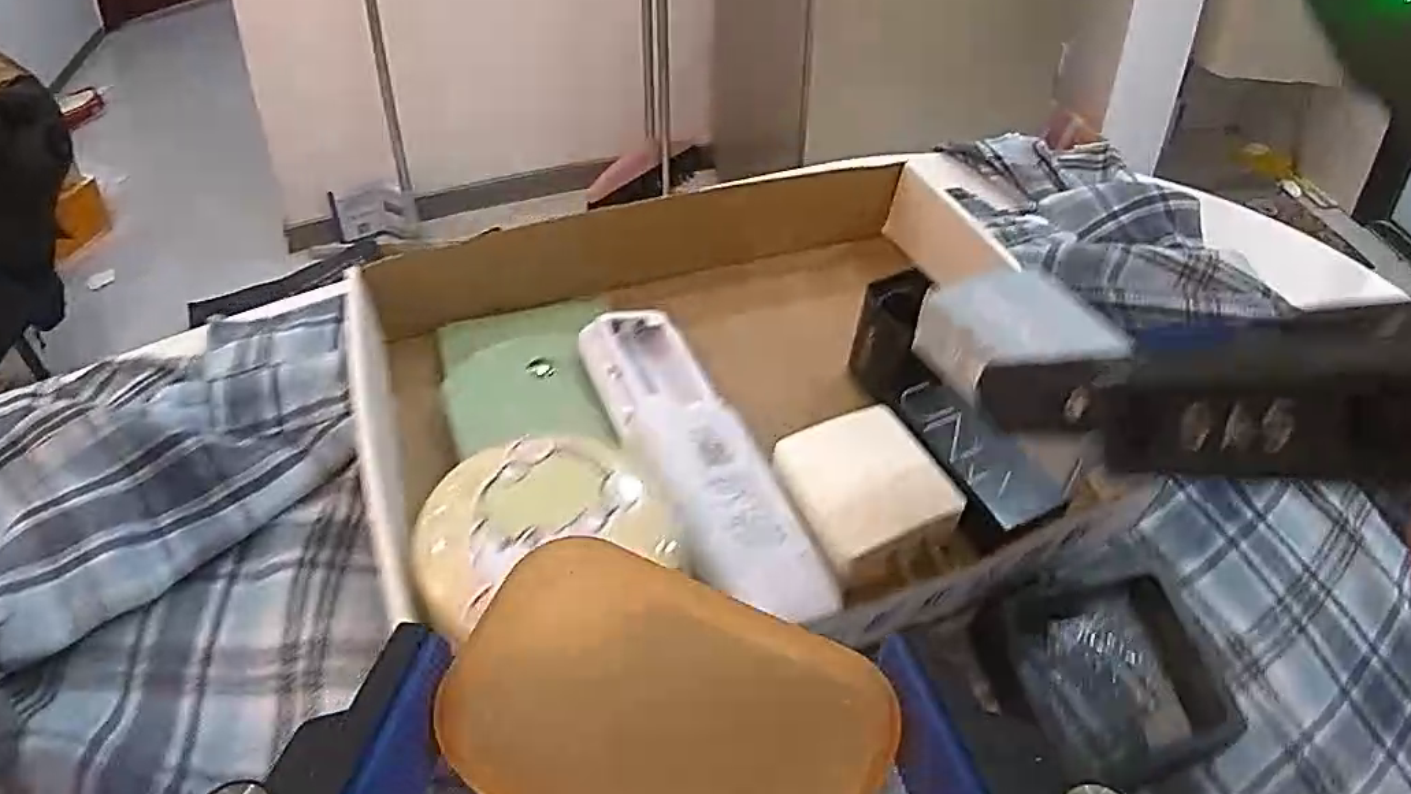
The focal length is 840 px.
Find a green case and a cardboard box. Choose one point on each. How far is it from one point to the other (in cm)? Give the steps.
Green case: pixel (511, 368), depth ≈ 30.3 cm
Cardboard box: pixel (761, 270), depth ≈ 35.6 cm
Difference across the image ≈ 10.7 cm
Depth difference = 35.6 - 30.3 = 5.3 cm
Straight-line distance = sqrt(difference across the image^2 + depth difference^2) = sqrt(10.7^2 + 5.3^2) = 11.9 cm
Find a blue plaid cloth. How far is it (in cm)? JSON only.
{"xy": [92, 592], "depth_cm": 22.9}
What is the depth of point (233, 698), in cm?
22.4
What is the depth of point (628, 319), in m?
0.308
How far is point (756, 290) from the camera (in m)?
0.347
